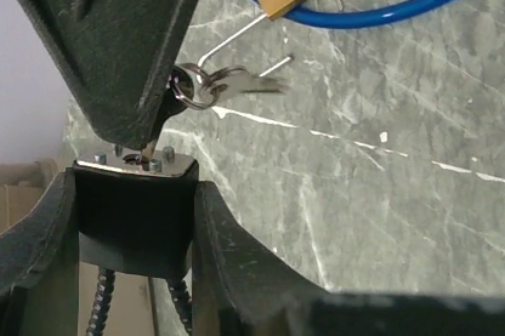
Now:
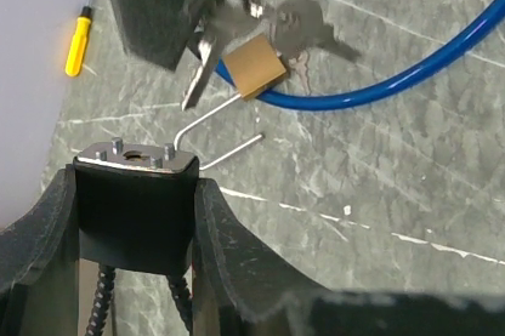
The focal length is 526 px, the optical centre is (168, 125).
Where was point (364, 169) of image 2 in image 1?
[403, 92]
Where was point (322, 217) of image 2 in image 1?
[356, 145]
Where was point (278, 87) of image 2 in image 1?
[307, 4]
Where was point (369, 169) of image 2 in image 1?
[408, 92]
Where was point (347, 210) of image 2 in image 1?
[384, 137]
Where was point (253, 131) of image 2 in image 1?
[281, 53]
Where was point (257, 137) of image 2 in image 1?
[286, 60]
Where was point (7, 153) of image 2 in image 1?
[31, 84]
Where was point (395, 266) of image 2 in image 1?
[435, 196]
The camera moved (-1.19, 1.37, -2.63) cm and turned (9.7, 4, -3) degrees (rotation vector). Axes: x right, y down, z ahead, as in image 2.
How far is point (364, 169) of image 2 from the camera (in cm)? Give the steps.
Match in image 1: (403, 92)
Lens distortion: small
Without the rotation = (403, 92) rotated by (-9.7, -4, 3) degrees = (360, 192)
Parallax in y = 192 − 169 = 23 px
Pixels from centre = 192 − 125 = 67 px
Depth = (focal length × move down − pixels from centre × move ahead) / parallax = (526 × 1.37 − 67 × (-2.63)) / 23 = (720.62 − (-176.21)) / 23 = 896.83 / 23 = 39.0 cm
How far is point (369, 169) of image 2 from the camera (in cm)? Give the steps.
Match in image 1: (408, 92)
Lens distortion: small
Without the rotation = (408, 92) rotated by (-9.7, -4, 3) degrees = (365, 192)
Parallax in y = 192 − 169 = 23 px
Pixels from centre = 192 − 125 = 67 px
Depth = (focal length × move down − pixels from centre × move ahead) / parallax = (526 × 1.37 − 67 × (-2.63)) / 23 = (720.62 − (-176.21)) / 23 = 896.83 / 23 = 39.0 cm
